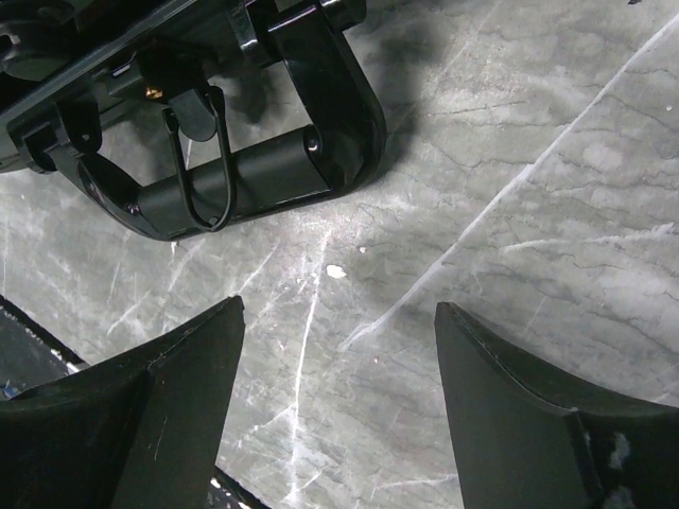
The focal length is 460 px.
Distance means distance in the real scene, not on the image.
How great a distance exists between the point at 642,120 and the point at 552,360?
0.076 metres

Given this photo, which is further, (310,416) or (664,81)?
(310,416)

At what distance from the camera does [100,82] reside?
6.23 inches

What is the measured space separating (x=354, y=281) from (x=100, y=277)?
0.160 metres

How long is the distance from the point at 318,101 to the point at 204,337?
0.237 feet

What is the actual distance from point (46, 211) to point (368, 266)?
0.678 feet

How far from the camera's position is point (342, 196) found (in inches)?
6.75

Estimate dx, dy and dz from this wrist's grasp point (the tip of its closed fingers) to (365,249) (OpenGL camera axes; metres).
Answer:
(0.010, 0.020, -0.022)

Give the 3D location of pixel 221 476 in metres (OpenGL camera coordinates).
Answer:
(-0.062, -0.118, -0.245)

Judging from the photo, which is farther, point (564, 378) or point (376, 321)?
point (376, 321)

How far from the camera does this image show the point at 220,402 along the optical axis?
12.6cm

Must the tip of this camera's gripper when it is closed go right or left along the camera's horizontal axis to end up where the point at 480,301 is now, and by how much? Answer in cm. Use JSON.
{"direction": "right", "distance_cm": 4.8}

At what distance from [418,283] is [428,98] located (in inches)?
2.49

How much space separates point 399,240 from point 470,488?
0.278 ft

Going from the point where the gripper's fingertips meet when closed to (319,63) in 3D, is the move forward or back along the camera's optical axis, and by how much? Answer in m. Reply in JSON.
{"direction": "back", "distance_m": 0.024}

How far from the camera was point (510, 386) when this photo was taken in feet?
0.259

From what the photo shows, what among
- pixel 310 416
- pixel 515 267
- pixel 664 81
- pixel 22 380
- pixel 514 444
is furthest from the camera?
pixel 22 380

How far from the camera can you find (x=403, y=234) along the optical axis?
0.163 meters

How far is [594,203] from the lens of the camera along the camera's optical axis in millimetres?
131

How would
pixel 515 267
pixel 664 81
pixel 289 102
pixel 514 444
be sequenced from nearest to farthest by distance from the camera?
pixel 514 444 < pixel 664 81 < pixel 515 267 < pixel 289 102

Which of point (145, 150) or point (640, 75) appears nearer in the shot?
point (640, 75)

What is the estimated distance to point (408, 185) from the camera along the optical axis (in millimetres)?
158

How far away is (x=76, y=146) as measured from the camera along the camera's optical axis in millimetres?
174

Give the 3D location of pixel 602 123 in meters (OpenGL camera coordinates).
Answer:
(0.074, 0.037, -0.126)

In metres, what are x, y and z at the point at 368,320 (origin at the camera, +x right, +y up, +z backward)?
(0.011, -0.026, -0.178)

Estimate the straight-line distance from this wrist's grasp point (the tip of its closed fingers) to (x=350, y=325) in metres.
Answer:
0.035

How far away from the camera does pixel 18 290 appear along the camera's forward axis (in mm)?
306
